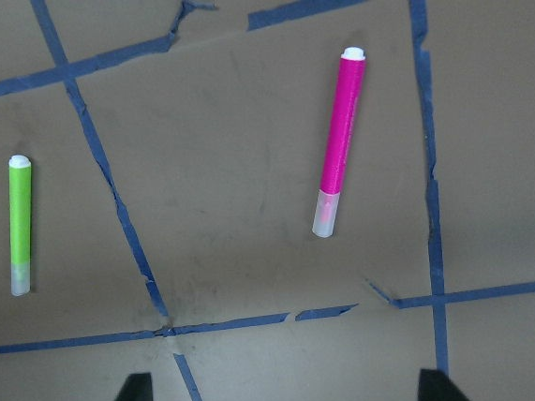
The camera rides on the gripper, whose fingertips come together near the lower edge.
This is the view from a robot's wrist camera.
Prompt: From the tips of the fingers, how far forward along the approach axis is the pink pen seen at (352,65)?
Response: The forward distance from the fingertips along the approach axis to the pink pen seen at (352,65) is 12.6 cm.

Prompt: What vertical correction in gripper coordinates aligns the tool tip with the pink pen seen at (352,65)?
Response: The up/down move of the end effector in its own frame that lines it up with the pink pen seen at (352,65) is 14.8 cm up.

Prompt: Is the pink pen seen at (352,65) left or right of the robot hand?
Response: Measured against the claw, the pink pen seen at (352,65) lies right.

